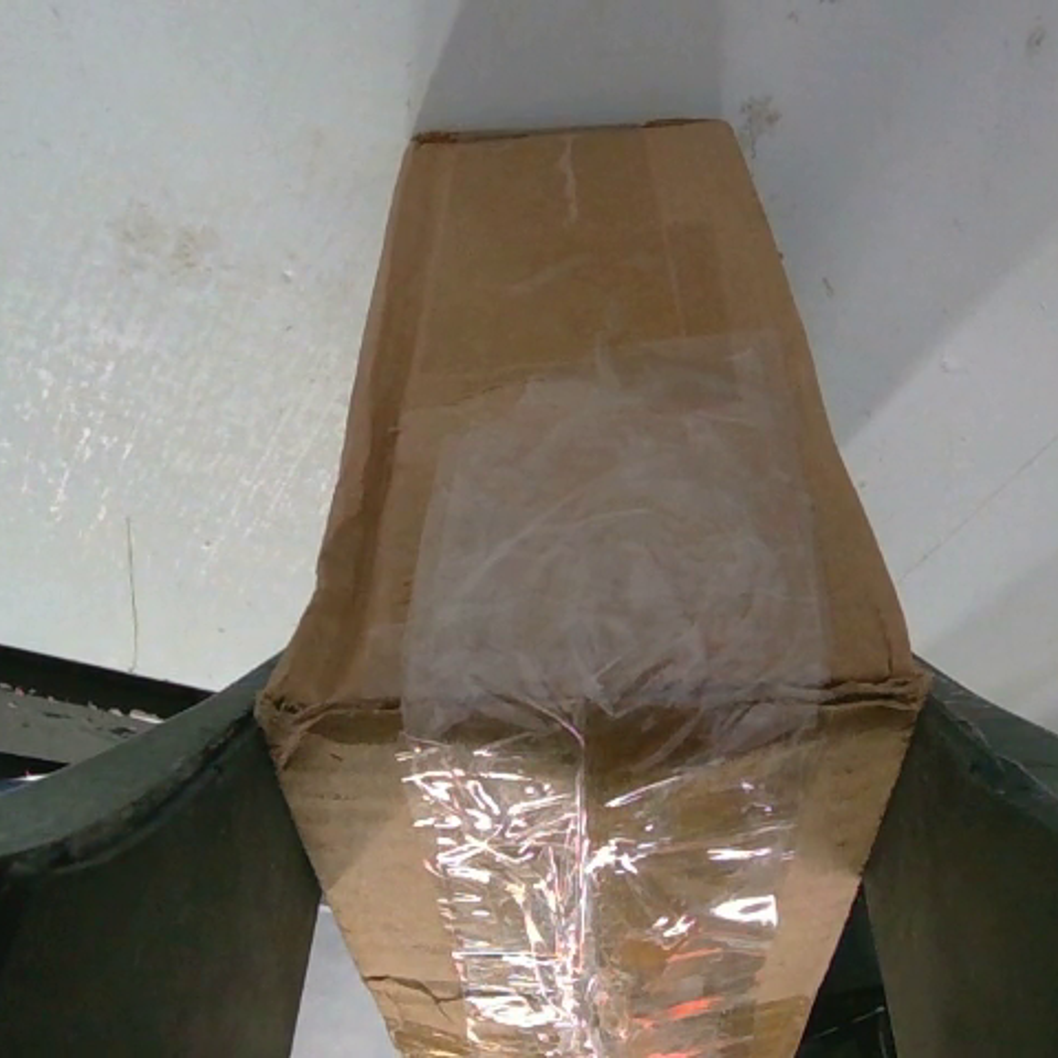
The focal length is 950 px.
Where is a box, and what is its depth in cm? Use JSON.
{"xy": [589, 706], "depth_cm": 10.5}
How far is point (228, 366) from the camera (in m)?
0.25
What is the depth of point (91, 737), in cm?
35.0
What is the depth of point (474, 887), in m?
0.12
